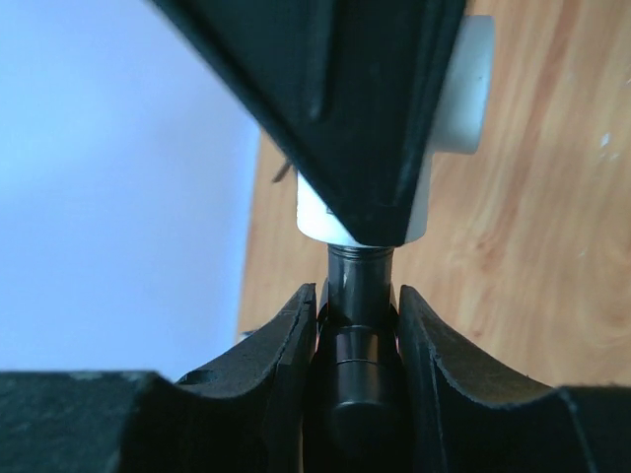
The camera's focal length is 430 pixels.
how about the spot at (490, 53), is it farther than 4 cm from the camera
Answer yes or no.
Yes

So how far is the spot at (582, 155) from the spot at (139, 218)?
Around 58.2 cm

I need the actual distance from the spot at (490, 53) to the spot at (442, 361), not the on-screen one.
Around 6.5 cm

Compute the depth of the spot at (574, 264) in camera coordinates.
Around 28.7 cm

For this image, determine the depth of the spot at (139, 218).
Around 65.5 cm

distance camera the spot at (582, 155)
Around 27.9 cm

